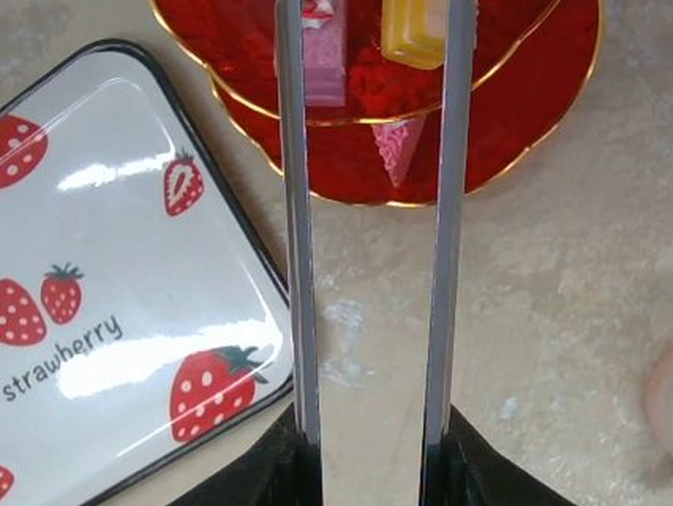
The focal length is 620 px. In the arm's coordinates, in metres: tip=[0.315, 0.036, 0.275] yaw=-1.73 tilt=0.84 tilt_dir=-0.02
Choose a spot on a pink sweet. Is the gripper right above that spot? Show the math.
Pink sweet: pixel (395, 139)
Going straight down, the gripper lands at: (438, 345)
Gap right in the image ≈ -0.021 m
Gap up in the image ≈ 0.121 m
Image right, in the arm's axes = (cos(yaw), sin(yaw)) = (cos(-1.73), sin(-1.73)) = (-0.159, -0.987)
Image up, in the arm's axes = (-sin(yaw), cos(yaw)) = (0.987, -0.159)
Move = gap right × image right + gap up × image up = -0.021 × (-0.159, -0.987) + 0.121 × (0.987, -0.159) = (0.123, 0.001) m
Target = tip + move = (0.315, 0.036) + (0.123, 0.001) = (0.438, 0.037) m
Distance to move = √(0.123² + 0.001²) = 0.123 m
Lined up (within 0.02 m)? 0.123 ≥ 0.02, so no
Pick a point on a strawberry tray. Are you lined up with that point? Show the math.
Strawberry tray: pixel (76, 313)
Going straight down, the gripper lands at: (438, 345)
Gap right in the image ≈ -0.257 m
Gap up in the image ≈ 0.022 m
Image right, in the arm's axes = (cos(yaw), sin(yaw)) = (cos(-1.73), sin(-1.73)) = (-0.159, -0.987)
Image up, in the arm's axes = (-sin(yaw), cos(yaw)) = (0.987, -0.159)
Move = gap right × image right + gap up × image up = -0.257 × (-0.159, -0.987) + 0.022 × (0.987, -0.159) = (0.063, 0.250) m
Target = tip + move = (0.315, 0.036) + (0.063, 0.250) = (0.378, 0.286) m
Distance to move = √(0.063² + 0.250²) = 0.258 m
Lined up (within 0.02 m)? 0.258 ≥ 0.02, so no
